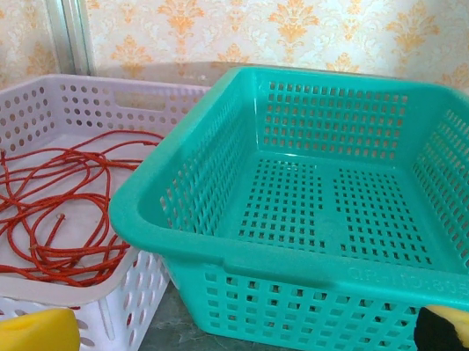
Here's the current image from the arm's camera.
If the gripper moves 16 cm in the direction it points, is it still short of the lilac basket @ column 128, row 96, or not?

yes

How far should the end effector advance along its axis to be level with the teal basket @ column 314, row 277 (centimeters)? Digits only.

3.7

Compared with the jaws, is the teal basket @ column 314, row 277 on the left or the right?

right

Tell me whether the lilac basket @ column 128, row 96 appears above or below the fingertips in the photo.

above

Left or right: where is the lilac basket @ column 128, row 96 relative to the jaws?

left

